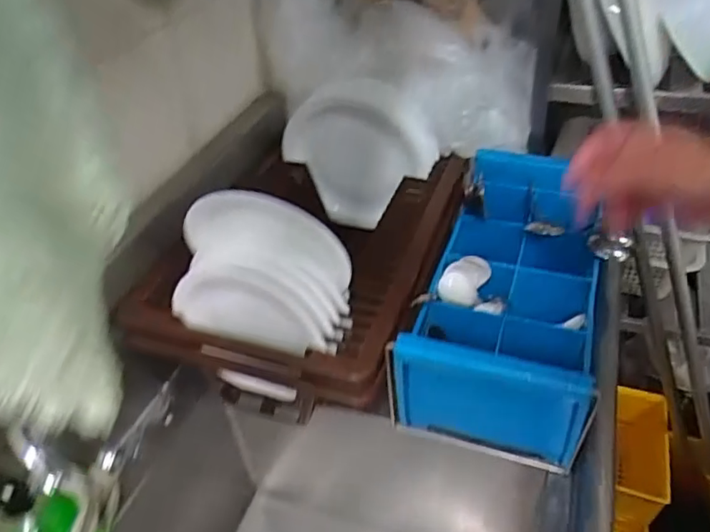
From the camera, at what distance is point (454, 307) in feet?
2.213

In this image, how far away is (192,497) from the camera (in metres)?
0.971

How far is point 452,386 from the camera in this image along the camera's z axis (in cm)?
62.6

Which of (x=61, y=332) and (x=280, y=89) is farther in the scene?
(x=280, y=89)

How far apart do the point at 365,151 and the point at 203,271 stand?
1.247 feet

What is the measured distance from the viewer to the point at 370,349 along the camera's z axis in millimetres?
632

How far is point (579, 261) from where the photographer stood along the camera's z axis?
0.753 m

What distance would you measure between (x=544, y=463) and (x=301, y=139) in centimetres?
56.5

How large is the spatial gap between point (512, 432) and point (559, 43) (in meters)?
0.601

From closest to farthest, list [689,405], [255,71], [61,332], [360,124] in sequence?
[61,332]
[360,124]
[255,71]
[689,405]

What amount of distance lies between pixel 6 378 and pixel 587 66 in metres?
0.808

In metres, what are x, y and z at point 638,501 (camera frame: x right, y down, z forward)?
(0.504, 0.418, 1.008)

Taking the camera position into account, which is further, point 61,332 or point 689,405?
point 689,405

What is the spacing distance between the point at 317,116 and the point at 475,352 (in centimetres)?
42.9

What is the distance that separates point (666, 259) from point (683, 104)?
0.949ft

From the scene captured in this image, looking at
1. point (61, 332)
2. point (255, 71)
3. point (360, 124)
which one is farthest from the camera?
point (255, 71)

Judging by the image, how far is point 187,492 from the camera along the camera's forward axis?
0.965 meters

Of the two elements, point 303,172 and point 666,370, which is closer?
point 303,172

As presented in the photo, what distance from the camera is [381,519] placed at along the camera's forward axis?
38.42 inches

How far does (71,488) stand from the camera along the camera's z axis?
612mm

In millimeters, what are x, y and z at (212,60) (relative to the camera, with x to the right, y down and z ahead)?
(-251, -363, 1026)

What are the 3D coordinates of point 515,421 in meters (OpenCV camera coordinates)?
(0.180, 0.174, 0.641)

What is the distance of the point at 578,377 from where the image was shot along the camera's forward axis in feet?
1.814
